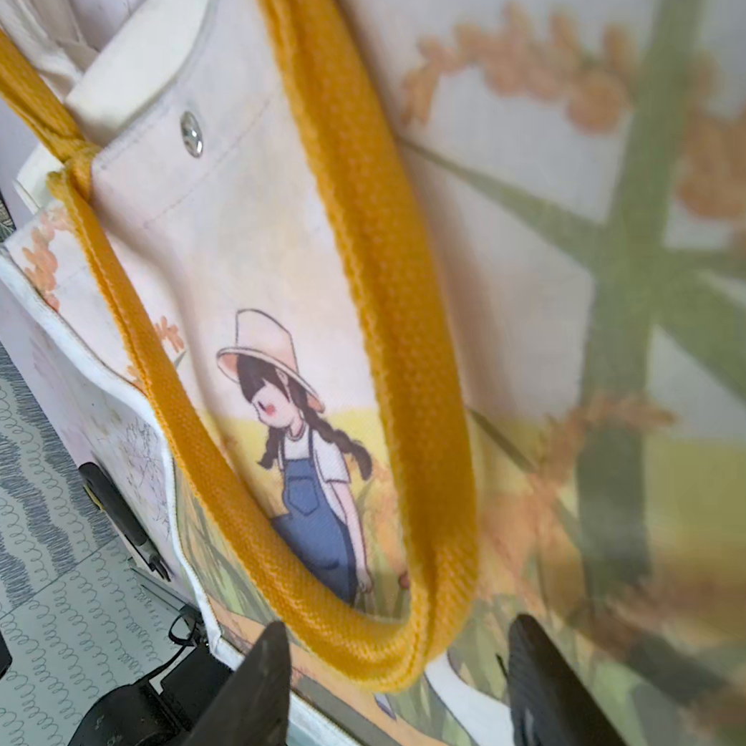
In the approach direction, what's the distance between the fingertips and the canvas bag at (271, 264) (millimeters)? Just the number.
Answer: 60
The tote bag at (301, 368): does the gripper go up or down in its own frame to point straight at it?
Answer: up
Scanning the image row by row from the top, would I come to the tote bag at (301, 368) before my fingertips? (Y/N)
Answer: Y.
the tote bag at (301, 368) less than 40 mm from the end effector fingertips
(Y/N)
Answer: N.
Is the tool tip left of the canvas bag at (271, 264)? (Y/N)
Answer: N.
